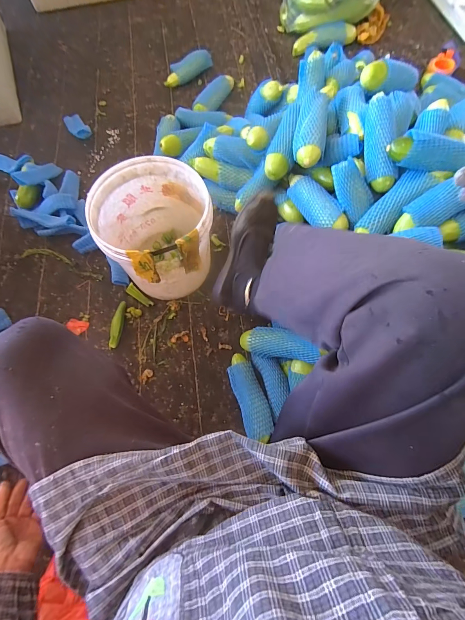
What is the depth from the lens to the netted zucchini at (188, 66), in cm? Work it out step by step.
Opposite edges: (164, 83), (211, 54)
True size parallel to the image plane ≈ 20.5 cm
Apparent size = √((211 − 164)² + (83 − 54)²) = 55 px
Focal length ≈ 310 px
Depth = focal length × true size / apparent size = 310 × 20.5 / 55 = 115.5 cm
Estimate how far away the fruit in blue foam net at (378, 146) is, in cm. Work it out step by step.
Opposite edges: (377, 93), (382, 194)
True size parallel to the image plane ≈ 21.4 cm
Apparent size = √((382 − 377)² + (194 − 93)²) = 101 px
Depth = focal length × true size / apparent size = 310 × 21.4 / 101 = 65.7 cm
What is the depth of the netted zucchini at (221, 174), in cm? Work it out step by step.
Opposite edges: (191, 163), (247, 181)
True size parallel to the image plane ≈ 16.6 cm
Apparent size = √((247 − 191)² + (181 − 163)²) = 59 px
Depth = focal length × true size / apparent size = 310 × 16.6 / 59 = 87.2 cm
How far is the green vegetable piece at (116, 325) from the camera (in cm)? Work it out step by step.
Opposite edges: (122, 301), (111, 349)
True size parallel to the image plane ≈ 12.7 cm
Apparent size = √((122 − 111)² + (349 − 301)²) = 49 px
Depth = focal length × true size / apparent size = 310 × 12.7 / 49 = 80.3 cm
